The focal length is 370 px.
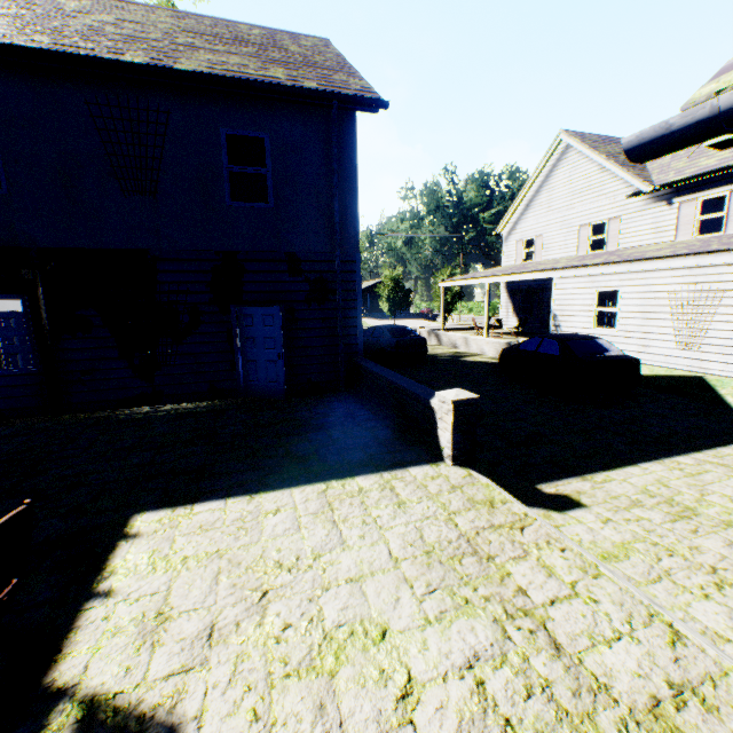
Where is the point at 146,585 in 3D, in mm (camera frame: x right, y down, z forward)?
(-1841, 1832, 3061)

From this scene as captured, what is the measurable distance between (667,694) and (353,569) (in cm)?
215

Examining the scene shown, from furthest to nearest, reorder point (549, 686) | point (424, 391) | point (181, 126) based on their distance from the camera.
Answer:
point (181, 126), point (424, 391), point (549, 686)

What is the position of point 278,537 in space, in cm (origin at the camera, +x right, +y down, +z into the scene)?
(-87, 170, 365)

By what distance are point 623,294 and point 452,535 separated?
43.0 ft

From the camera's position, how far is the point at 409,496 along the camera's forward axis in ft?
14.3

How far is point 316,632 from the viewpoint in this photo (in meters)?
2.59

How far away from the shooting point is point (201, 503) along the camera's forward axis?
4309mm

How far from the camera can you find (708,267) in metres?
10.5

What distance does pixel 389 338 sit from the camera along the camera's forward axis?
1603cm

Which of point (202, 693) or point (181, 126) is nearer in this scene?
point (202, 693)

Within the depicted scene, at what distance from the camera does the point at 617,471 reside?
582cm

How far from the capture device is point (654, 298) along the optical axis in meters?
11.9

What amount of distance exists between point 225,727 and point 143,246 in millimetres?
8489

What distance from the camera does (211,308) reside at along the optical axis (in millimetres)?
8523

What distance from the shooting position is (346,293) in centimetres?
943

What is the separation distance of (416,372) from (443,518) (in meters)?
10.5

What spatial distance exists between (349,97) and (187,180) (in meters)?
4.08

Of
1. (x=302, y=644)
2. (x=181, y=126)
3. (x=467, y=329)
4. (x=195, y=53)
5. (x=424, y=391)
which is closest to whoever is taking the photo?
(x=302, y=644)

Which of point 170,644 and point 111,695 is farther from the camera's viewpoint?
point 170,644

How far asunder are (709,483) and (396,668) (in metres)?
5.54

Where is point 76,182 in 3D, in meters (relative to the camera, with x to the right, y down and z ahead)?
(-5.85, -3.71, 7.39)

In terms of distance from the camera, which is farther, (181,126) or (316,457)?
(181,126)
